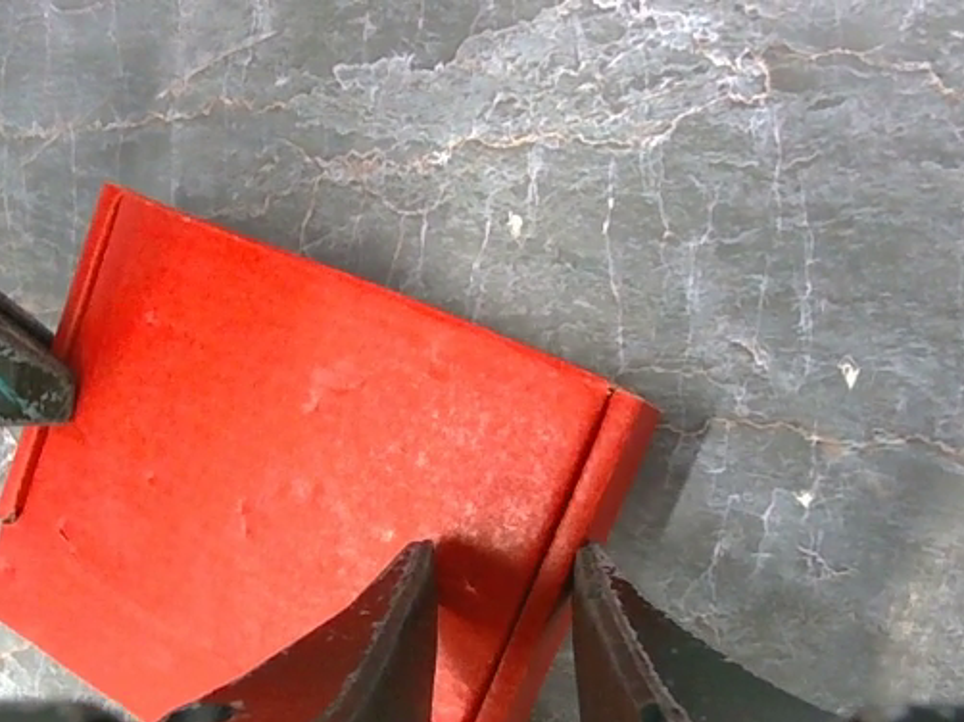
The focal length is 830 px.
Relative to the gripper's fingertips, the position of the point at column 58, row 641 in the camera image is lower.
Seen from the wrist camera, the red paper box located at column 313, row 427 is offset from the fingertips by 4 centimeters to the left.
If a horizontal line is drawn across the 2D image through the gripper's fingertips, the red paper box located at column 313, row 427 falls above it.
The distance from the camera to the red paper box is 16 centimeters.
